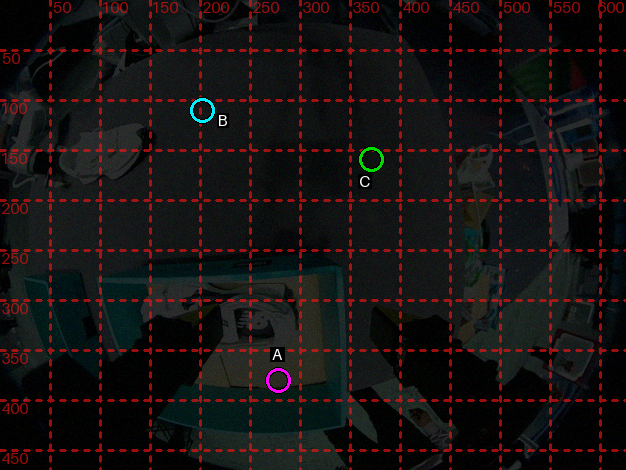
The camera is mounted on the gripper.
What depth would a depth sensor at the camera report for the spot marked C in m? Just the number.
0.38
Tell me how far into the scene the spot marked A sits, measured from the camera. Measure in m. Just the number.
0.35
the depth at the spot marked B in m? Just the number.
0.34
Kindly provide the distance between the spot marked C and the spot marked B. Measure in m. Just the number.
0.36
